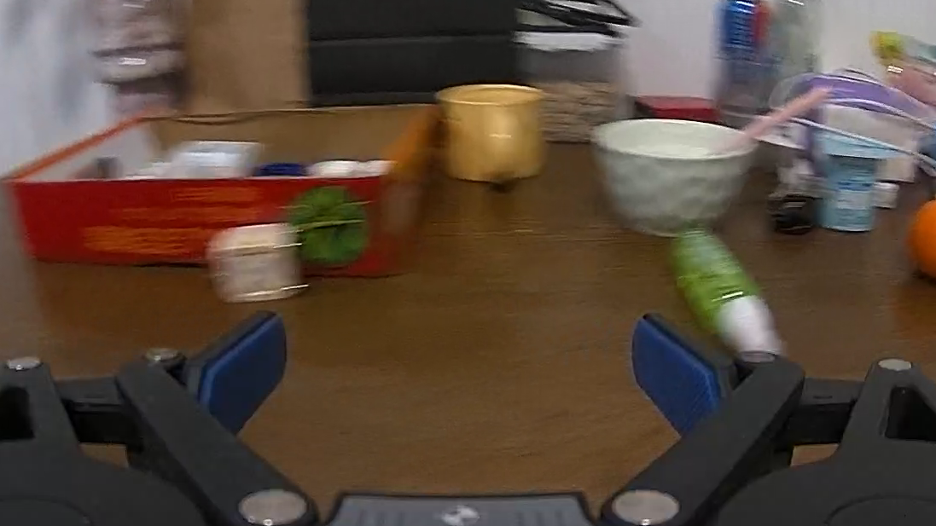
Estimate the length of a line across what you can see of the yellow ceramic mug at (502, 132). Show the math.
Real size ≈ 8.9 cm
Endpoints: (447, 134), (542, 132)
Size in the image = sqrt((542 - 447)^2 + (134 - 132)^2) = 95 px
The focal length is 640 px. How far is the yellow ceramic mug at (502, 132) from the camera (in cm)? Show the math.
Distance from the camera = focal length * real size / size in the image = 640 * 8.9 / 95 = 60.0 cm
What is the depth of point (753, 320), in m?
0.297
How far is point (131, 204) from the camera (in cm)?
41.5
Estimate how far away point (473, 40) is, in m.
0.689
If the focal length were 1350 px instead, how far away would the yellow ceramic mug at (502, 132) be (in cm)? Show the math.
Distance from the camera = focal length * real size / size in the image = 1350 * 8.9 / 95 = 126.5 cm
